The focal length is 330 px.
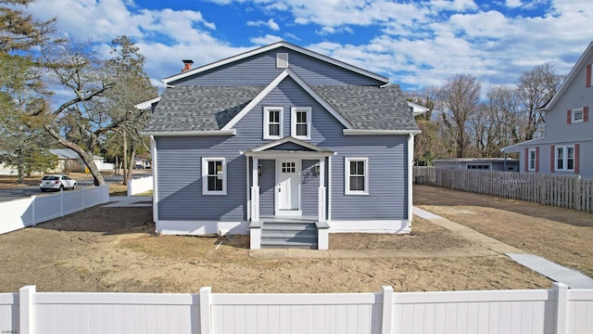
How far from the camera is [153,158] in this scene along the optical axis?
488 inches

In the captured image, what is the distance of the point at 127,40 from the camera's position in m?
43.2

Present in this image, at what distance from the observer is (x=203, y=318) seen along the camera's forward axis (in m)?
3.75

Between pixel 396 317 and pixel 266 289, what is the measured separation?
3.74 meters

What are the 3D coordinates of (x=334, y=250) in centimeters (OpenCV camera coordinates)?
(119, 260, 1009)

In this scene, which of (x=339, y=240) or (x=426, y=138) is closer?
(x=339, y=240)

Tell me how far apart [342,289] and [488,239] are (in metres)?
7.09

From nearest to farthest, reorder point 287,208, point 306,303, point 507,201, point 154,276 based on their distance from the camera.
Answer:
point 306,303, point 154,276, point 287,208, point 507,201

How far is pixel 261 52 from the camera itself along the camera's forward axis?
1403 centimetres

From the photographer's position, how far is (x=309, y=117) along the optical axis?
1229cm

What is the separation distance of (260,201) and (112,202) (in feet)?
44.0

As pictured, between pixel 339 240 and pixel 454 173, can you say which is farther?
pixel 454 173

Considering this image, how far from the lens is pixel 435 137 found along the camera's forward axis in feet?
154

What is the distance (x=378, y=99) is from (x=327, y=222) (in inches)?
228

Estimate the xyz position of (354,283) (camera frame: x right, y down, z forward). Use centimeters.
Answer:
(130, 261, 732)

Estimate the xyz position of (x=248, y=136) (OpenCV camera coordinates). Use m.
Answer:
(-1.81, -1.14, 12.36)

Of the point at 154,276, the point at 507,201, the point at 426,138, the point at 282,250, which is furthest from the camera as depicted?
the point at 426,138

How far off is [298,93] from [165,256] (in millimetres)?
7187

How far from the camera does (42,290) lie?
7027 millimetres

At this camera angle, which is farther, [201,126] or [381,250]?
[201,126]

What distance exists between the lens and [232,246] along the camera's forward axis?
35.1ft

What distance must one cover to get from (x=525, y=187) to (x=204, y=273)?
68.7ft

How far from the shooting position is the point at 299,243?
10648 millimetres
